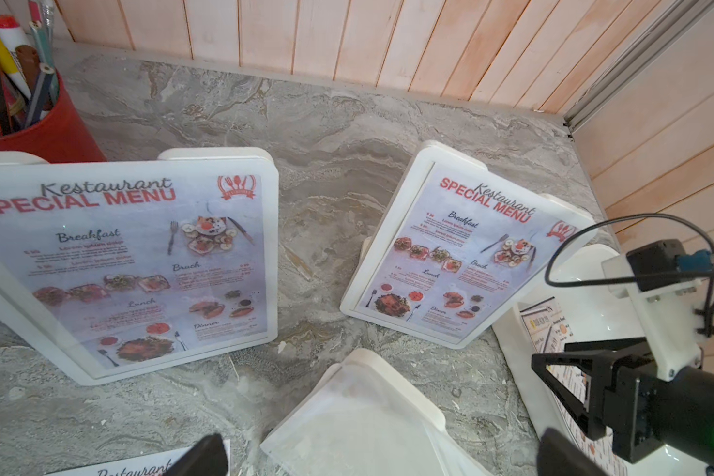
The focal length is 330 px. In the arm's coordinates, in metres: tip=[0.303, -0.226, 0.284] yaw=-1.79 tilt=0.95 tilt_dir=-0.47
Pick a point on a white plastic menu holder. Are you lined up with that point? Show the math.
White plastic menu holder: pixel (122, 260)
Going straight down, the gripper lands at: (308, 434)
Offset right in the image: about -0.125 m
Offset up in the image: about 0.091 m
Image right, in the arm's axes = (cos(yaw), sin(yaw)) = (cos(-1.79), sin(-1.79)) = (-0.217, -0.976)
Image up, in the arm's axes = (-sin(yaw), cos(yaw)) = (0.976, -0.217)
Move = offset right * image right + offset up * image up = -0.125 * (-0.217, -0.976) + 0.091 * (0.976, -0.217) = (0.116, 0.102) m
New position = tip + move = (0.303, -0.226) + (0.116, 0.102) = (0.419, -0.124) m
Length of the move = sqrt(0.116^2 + 0.102^2) = 0.154 m
Lined up (within 0.02 m)? 0.154 >= 0.02, so no
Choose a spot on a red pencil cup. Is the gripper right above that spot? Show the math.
Red pencil cup: pixel (57, 139)
Going straight down, the gripper lands at: (308, 434)
Offset right in the image: about -0.215 m
Offset up in the image: about 0.201 m
Image right, in the arm's axes = (cos(yaw), sin(yaw)) = (cos(-1.79), sin(-1.79)) = (-0.217, -0.976)
Image up, in the arm's axes = (-sin(yaw), cos(yaw)) = (0.976, -0.217)
Move = offset right * image right + offset up * image up = -0.215 * (-0.217, -0.976) + 0.201 * (0.976, -0.217) = (0.243, 0.166) m
New position = tip + move = (0.303, -0.226) + (0.243, 0.166) = (0.546, -0.060) m
Length of the move = sqrt(0.243^2 + 0.166^2) = 0.294 m
Lined up (within 0.02 m)? 0.294 >= 0.02, so no
